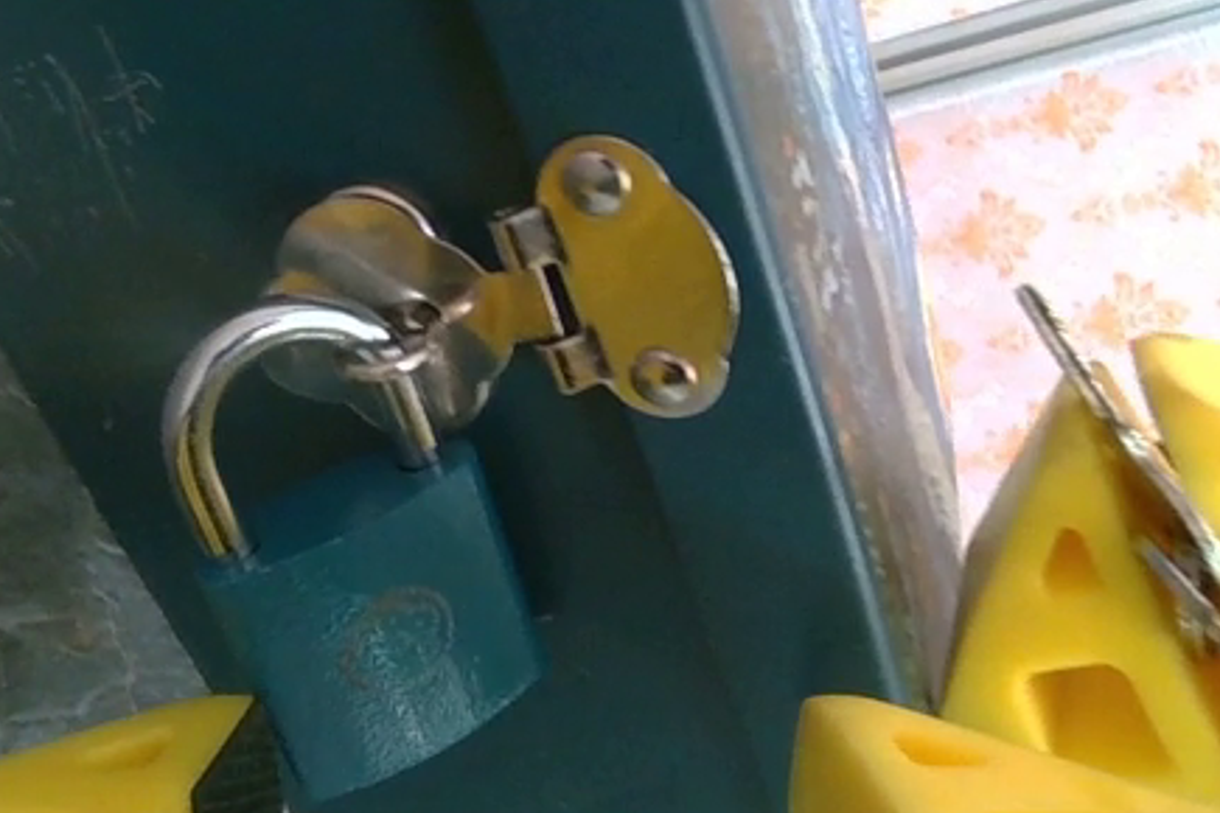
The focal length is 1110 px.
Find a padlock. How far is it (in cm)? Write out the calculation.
Pixel: (377, 620)
Endpoints: (237, 317), (448, 748)
Size in pixels = sqrt((448 - 237)**2 + (748 - 317)**2) = 480 px
Actual size ~ 4.0 cm
Depth = focal length * actual size / size in pixels = 1110 * 4.0 / 480 = 9.2 cm
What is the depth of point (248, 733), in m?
0.086
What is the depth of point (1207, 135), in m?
0.656
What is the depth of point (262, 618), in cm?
8.7
